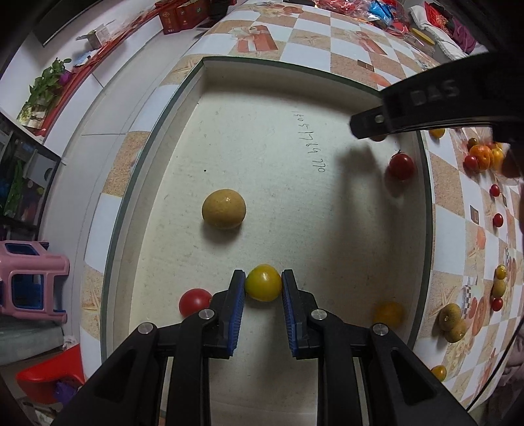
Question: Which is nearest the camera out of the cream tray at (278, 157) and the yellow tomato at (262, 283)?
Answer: The yellow tomato is nearer the lens.

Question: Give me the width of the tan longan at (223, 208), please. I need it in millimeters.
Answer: Probably around 27 millimeters.

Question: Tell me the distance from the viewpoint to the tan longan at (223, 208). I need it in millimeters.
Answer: 115 millimeters from the camera.

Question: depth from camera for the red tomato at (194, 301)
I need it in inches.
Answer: The red tomato at (194, 301) sits about 4.3 inches away.

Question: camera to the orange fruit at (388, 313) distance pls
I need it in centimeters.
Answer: The camera is 11.3 centimeters from the orange fruit at (388, 313).

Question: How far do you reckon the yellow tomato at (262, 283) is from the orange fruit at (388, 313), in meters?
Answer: Around 0.094 meters, point to point.

